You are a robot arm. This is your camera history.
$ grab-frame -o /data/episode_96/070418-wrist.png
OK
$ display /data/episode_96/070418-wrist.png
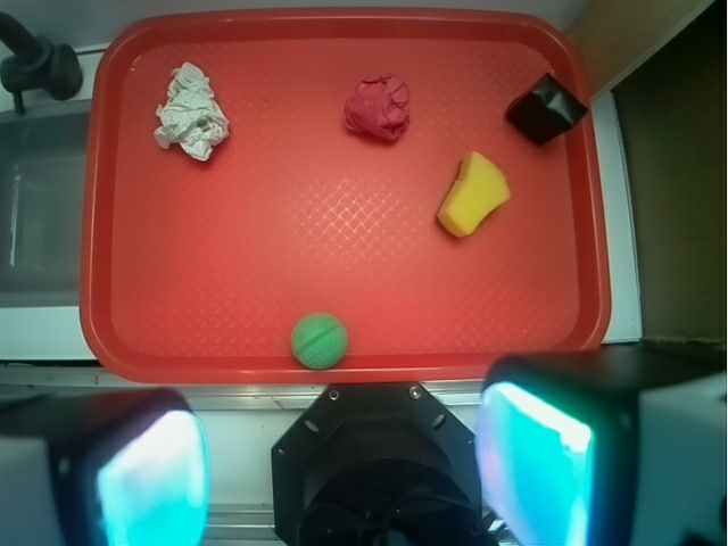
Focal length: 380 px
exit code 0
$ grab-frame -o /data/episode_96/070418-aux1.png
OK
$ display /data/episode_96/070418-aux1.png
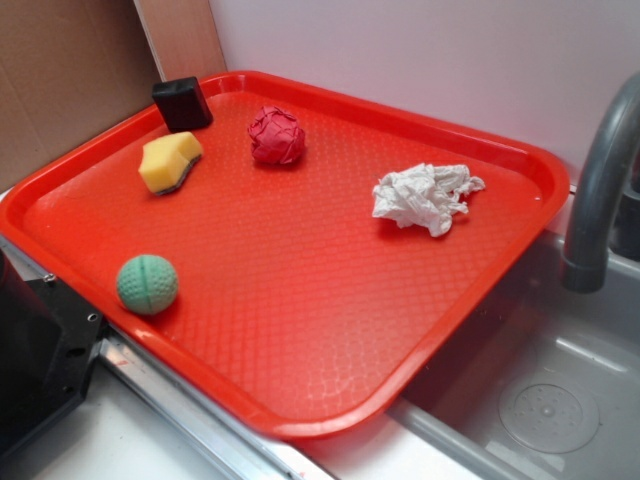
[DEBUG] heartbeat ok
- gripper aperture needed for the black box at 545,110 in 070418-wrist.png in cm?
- roughly 4.6 cm
